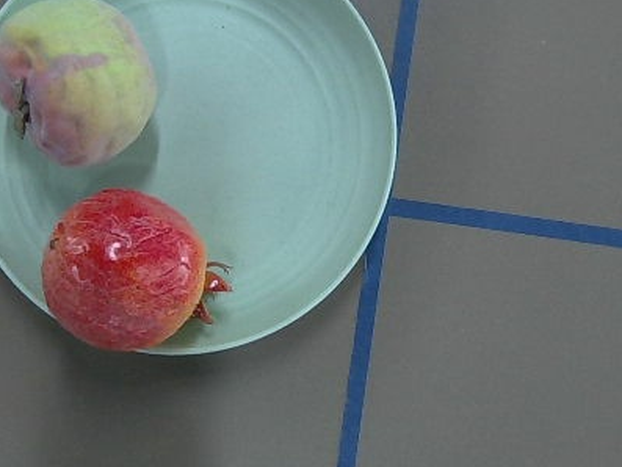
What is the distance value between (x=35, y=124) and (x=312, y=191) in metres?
0.149

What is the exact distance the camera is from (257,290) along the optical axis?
0.393 metres

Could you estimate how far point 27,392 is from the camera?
1.285 feet

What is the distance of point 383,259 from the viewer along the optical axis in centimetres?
41.0

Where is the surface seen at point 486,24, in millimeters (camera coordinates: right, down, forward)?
(100, -120, 424)

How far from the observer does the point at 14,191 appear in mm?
387

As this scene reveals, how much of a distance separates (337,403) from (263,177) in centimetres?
13.2

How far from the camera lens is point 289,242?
40.0cm

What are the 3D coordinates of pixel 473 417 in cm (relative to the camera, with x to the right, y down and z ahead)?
(9.1, 10.3, 40.6)

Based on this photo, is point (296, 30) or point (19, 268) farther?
point (296, 30)

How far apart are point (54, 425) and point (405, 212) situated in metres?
0.229

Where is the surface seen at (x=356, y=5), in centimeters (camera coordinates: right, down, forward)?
(2.6, -13.1, 42.0)

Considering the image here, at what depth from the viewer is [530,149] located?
420mm

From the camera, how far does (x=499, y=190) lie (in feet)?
1.367

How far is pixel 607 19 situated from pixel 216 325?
28.3 centimetres

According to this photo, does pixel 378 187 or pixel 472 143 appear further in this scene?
pixel 472 143

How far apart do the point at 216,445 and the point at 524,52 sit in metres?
0.283

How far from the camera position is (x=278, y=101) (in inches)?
16.06

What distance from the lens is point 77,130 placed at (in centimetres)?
33.8

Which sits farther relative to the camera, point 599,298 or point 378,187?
point 599,298

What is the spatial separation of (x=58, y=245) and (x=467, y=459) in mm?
248
